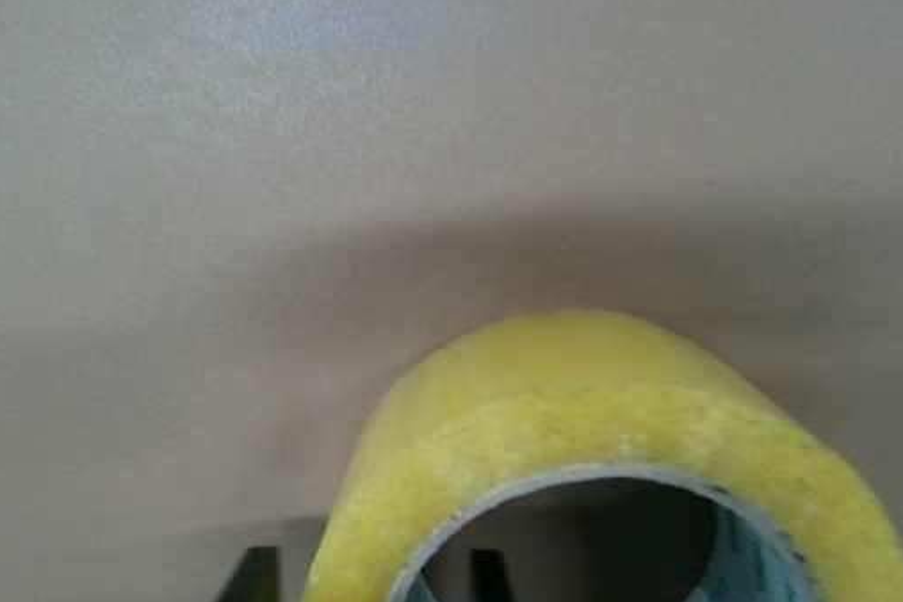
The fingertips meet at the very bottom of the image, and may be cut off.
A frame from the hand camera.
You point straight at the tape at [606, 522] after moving 5.6 centimeters right and 1.4 centimeters up.
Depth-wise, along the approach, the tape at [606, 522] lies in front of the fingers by 0.6 centimeters.
